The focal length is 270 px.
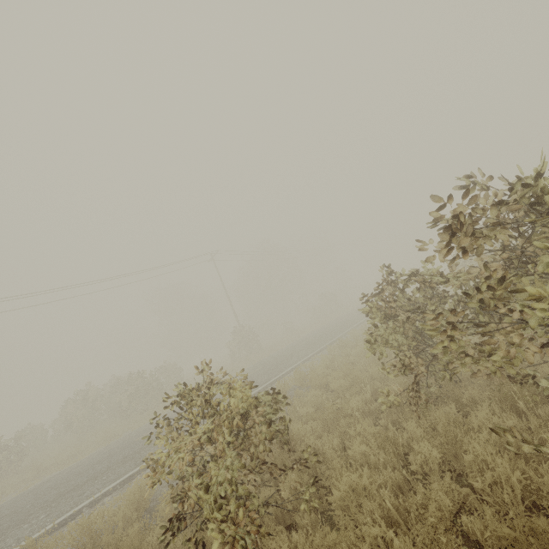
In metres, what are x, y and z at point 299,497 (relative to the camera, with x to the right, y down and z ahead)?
(0.41, 3.62, 4.45)

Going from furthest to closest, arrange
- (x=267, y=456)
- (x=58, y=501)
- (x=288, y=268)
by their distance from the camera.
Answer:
1. (x=288, y=268)
2. (x=58, y=501)
3. (x=267, y=456)

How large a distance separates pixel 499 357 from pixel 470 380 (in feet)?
10.1

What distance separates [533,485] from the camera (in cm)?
314

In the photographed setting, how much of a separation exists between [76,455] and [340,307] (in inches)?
1266

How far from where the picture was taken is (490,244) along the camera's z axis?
10.2 feet

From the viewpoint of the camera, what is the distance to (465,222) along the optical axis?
3.11 metres

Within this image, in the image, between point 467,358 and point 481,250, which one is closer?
point 481,250

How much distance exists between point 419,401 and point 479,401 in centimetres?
100

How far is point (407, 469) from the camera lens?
4438 mm

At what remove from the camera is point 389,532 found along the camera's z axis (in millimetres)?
3061

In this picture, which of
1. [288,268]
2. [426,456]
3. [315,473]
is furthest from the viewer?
[288,268]

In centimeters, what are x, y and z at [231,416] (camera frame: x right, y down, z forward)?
(-67, 220, 426)

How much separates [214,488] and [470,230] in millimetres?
4405

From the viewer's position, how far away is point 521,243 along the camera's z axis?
3605 mm

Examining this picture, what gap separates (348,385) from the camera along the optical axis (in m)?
7.84

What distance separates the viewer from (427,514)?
3016 millimetres

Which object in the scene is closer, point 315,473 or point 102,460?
point 315,473

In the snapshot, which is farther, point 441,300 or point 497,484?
point 441,300

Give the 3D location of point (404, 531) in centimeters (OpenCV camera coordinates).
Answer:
(159, 315, 337)

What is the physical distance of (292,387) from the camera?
1114cm
